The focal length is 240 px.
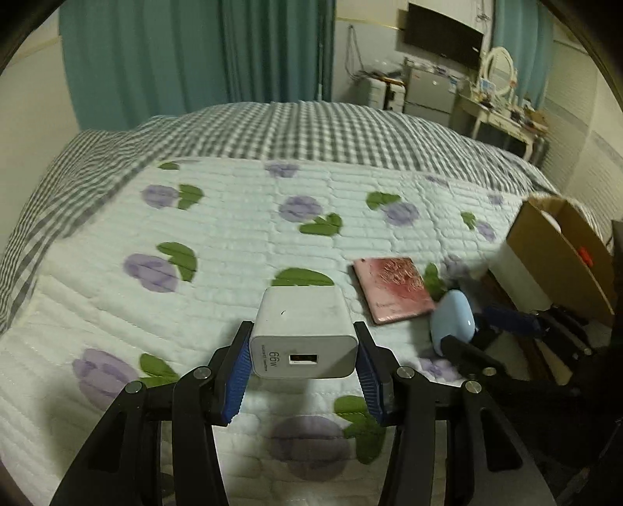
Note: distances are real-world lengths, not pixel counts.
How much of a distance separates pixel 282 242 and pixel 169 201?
133mm

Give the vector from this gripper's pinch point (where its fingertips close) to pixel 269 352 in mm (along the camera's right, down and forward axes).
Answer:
(-14, 3, -30)

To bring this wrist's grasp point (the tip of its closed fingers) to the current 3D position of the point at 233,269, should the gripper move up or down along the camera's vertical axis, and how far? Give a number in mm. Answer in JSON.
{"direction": "up", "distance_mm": 33}

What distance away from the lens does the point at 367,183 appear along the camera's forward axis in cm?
29.3

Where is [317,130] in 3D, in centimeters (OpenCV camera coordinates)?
(2.5, -21.9, 34.1)

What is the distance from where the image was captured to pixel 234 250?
0.22 m

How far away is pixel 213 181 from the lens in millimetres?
265

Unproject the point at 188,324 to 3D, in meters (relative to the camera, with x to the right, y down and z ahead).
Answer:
(-0.082, 0.042, 0.157)

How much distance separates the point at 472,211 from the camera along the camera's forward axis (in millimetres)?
280

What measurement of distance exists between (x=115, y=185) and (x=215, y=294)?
184 mm

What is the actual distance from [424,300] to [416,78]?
179.9cm

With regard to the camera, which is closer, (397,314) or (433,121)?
(397,314)

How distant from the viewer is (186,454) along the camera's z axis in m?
0.04

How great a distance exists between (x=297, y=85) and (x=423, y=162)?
6.409 ft

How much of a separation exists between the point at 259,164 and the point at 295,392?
0.891ft

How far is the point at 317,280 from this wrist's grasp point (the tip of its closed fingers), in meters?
0.08

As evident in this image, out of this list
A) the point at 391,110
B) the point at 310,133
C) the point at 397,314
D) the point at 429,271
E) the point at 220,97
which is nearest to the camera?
the point at 397,314

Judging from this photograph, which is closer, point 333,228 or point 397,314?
point 397,314

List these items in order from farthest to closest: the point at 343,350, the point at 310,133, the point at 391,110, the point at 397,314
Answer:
the point at 391,110, the point at 310,133, the point at 397,314, the point at 343,350

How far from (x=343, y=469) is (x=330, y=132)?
1.359 ft

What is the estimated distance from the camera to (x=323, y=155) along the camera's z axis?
12.29 inches

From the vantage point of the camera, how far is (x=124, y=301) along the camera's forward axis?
0.428ft

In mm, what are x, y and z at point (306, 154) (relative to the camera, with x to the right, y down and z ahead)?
(7, -157, 310)

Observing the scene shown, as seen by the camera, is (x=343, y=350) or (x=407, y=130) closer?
(x=343, y=350)

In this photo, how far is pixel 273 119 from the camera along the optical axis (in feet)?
1.22

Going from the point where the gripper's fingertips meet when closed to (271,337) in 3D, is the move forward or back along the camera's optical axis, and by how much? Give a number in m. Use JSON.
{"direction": "back", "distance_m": 0.033}

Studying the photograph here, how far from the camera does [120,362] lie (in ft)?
0.35
